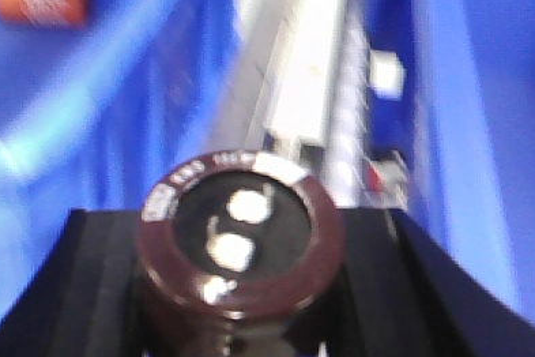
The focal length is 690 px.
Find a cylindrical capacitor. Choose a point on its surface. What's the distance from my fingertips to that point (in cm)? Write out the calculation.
Where the fingertips would meet: pixel (231, 250), depth: about 12.0 cm
Cylindrical capacitor: pixel (241, 232), depth: about 9.7 cm
Ahead = object depth - fingertip depth = 9.7 - 12.0 = -2.3 cm
Right of the fingertips: about 0.1 cm
Down from the fingertips: about -0.8 cm
Straight-line distance = sqrt(ahead^2 + right^2 + down^2) = sqrt((-2.3)^2 + 0.1^2 + (-0.8)^2) = 2.4 cm
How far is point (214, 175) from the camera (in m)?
0.104
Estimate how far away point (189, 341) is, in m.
0.090
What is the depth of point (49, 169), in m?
0.236
